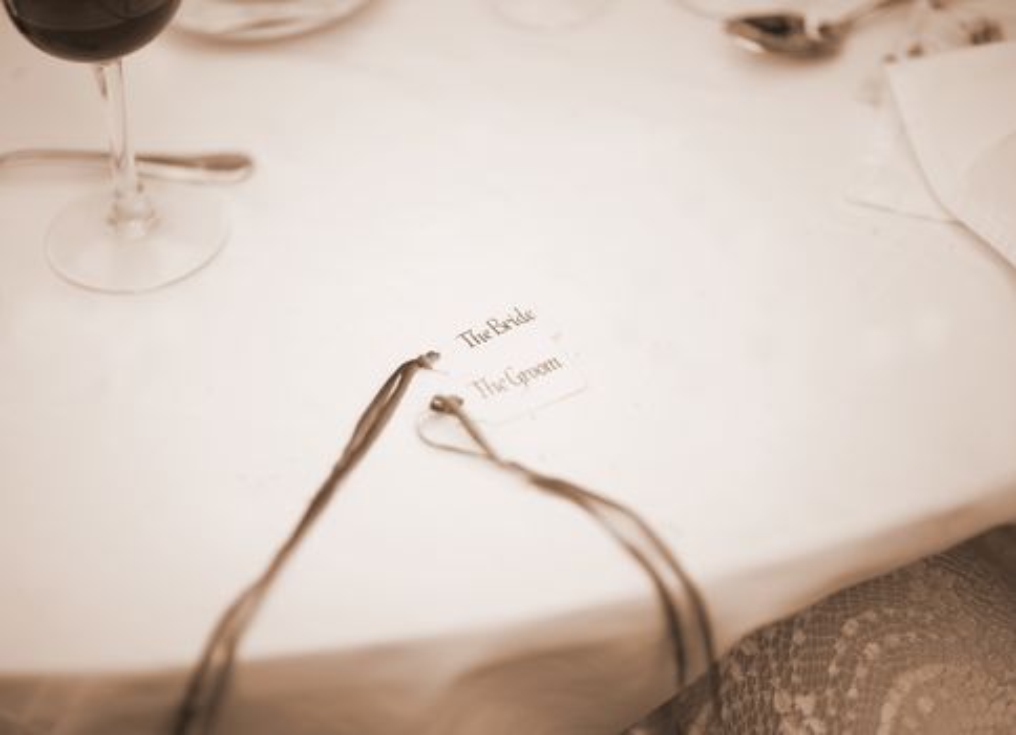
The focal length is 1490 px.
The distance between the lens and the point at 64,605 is 18.5 inches.
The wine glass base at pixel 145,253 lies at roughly 22.4 inches from the camera.
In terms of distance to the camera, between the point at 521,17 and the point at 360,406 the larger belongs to the point at 521,17.
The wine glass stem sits 22.2 inches from the camera.
